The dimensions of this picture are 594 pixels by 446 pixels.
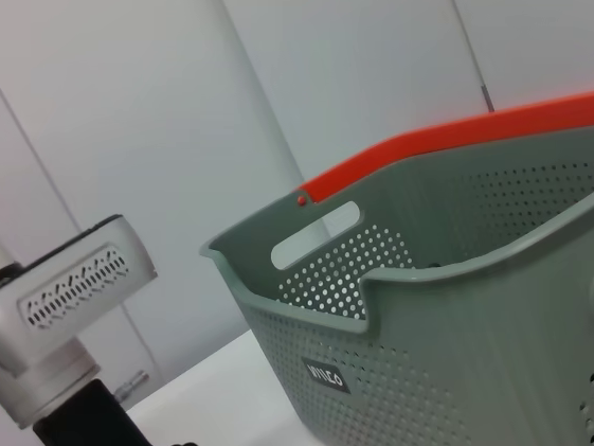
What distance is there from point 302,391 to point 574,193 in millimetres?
269

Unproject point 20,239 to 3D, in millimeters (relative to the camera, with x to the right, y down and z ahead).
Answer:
(-338, 21, 798)

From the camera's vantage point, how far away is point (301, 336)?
444 mm

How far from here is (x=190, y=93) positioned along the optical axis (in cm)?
87.1

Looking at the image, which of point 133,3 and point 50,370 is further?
point 133,3

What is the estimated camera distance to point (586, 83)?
473mm

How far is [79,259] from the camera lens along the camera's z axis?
34.9 cm

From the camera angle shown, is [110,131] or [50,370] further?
[110,131]

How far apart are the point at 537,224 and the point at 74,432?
0.403 meters

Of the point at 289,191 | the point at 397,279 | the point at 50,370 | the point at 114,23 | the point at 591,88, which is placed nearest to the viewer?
the point at 397,279

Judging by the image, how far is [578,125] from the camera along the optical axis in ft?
1.596

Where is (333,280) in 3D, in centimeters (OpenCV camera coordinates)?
(3.6, 5.7, 63.4)

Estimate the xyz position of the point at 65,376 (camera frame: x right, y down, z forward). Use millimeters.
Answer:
(-129, 86, 362)

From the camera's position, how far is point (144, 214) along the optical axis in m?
0.859

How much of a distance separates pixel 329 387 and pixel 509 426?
16.1 centimetres

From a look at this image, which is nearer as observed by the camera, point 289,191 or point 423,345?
point 423,345

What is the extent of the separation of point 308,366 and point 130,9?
56.8 cm

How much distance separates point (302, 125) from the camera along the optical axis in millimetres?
838

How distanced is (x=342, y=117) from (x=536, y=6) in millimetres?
304

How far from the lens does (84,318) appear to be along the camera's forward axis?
1.148 feet

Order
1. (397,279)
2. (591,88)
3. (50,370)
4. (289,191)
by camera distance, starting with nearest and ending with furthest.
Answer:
(397,279) < (50,370) < (591,88) < (289,191)

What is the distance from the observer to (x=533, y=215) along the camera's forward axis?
1.828 ft

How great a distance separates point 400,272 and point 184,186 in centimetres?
60.6
